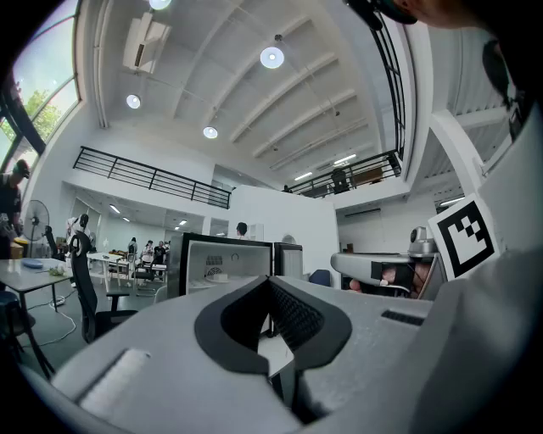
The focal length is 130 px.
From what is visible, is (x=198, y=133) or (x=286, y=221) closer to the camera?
(x=286, y=221)

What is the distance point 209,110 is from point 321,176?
449.2cm

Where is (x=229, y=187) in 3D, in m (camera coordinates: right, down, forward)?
(-1.761, -1.174, 5.167)

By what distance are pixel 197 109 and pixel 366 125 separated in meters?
6.372

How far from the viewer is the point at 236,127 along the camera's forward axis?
4339mm

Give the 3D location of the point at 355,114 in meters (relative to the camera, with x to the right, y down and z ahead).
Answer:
(3.124, -3.773, 3.479)

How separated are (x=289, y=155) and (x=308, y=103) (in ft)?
8.264

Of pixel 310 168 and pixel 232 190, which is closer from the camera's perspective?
pixel 232 190

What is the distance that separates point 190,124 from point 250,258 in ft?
18.472

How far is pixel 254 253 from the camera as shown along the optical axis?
66.7 centimetres

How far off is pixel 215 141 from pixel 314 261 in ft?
17.837

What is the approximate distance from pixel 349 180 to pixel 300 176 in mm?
3384

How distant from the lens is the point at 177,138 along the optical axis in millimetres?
3478

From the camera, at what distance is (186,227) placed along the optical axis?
183.23 inches

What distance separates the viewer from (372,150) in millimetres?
4692

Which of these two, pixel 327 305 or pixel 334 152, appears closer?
pixel 327 305

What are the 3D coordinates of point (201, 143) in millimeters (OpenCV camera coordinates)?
(-2643, -2729, 4122)

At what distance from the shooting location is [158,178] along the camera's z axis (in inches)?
121.15

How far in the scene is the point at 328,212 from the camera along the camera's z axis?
2.252 metres

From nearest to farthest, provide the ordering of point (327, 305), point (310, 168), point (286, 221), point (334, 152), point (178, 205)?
point (327, 305) < point (286, 221) < point (178, 205) < point (334, 152) < point (310, 168)

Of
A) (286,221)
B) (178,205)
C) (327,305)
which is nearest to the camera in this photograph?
(327,305)

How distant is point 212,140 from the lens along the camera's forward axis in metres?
4.453

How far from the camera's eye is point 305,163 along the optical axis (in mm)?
6241
